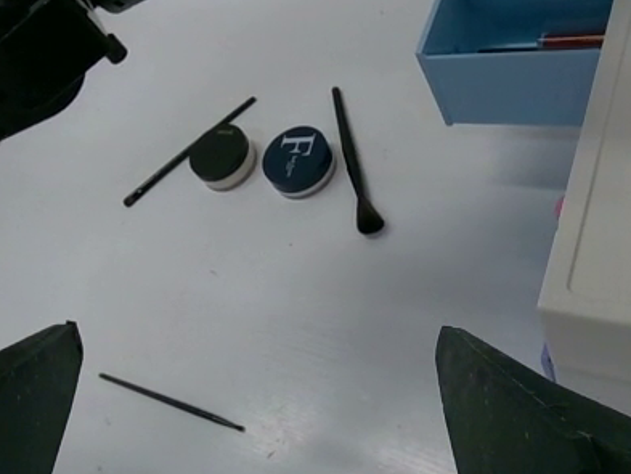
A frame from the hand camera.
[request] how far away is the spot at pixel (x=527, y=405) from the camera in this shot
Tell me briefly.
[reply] 9.7 centimetres, roughly.
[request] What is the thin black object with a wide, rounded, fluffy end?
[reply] A makeup brush
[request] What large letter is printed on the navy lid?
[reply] A white F
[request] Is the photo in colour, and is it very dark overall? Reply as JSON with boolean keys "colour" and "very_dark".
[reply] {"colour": true, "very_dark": false}
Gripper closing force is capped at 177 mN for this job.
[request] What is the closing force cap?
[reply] The closing force is capped at 177 mN.
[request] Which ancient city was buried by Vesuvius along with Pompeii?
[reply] Herculaneum
